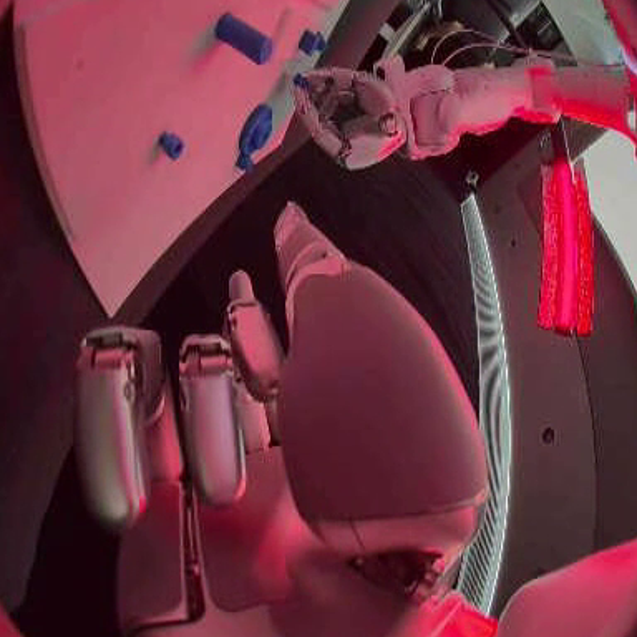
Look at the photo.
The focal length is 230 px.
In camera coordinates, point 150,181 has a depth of 13.5 centimetres.
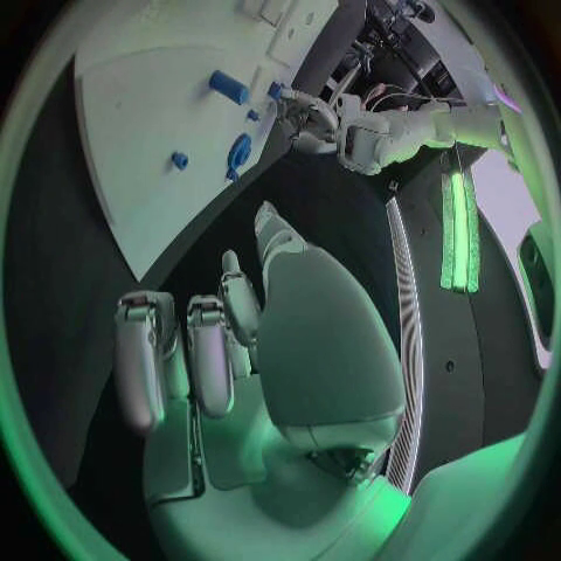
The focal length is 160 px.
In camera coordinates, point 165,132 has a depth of 10.0 centimetres.
